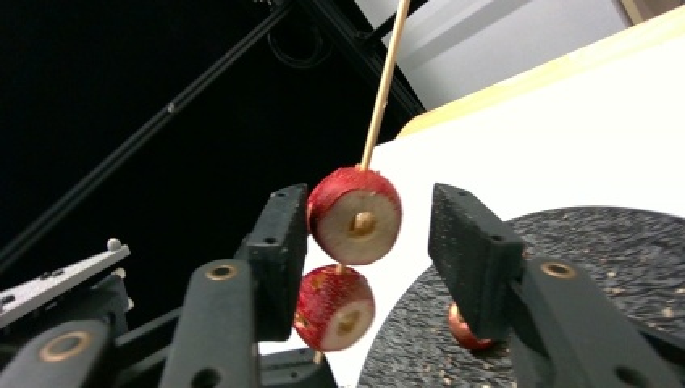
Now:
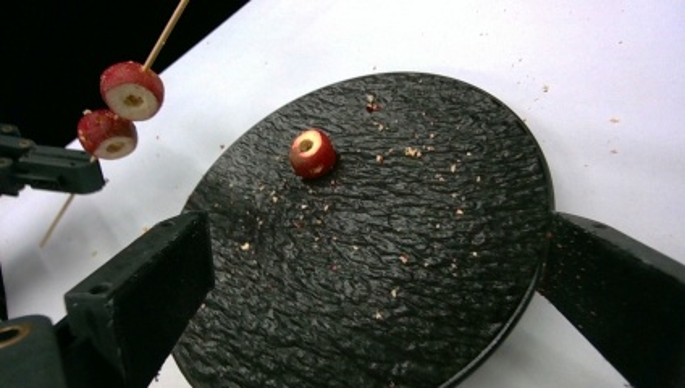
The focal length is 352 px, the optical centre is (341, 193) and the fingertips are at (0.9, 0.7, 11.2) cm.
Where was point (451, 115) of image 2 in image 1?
[625, 246]
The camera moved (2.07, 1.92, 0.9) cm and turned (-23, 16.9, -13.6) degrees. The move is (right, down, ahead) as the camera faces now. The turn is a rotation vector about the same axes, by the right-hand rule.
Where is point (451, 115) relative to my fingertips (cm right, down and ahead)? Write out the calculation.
Match in image 1: (625, 246)
Lens distortion: small
Without the rotation = (625, 246) rotated by (23, -16.9, 13.6) degrees = (481, 150)
Disparity in y = 150 - 115 = 35 px
Pixels from centre = 150 - 193 = -43 px
Depth = (focal length * move down - pixels from centre * move ahead) / disparity = (352 * 1.92 - (-43) * 0.9) / 35 = (675.84 - (-38.7)) / 35 = 714.54 / 35 = 20.4 cm
Right of the camera = (x - centre x) * depth / focal length = (451 - 341) * 20.4 / 352 = 6.4 cm
Down from the camera = (y - centre y) * depth / focal length = (115 - 193) * 20.4 / 352 = -4.5 cm
From the fingertips = (right, down, depth) - fingertips = (6.4, -4.5, 20.4) - (0.9, 0.7, 11.2) = (5.5, -5.2, 9.2) cm
Between the fingers? no
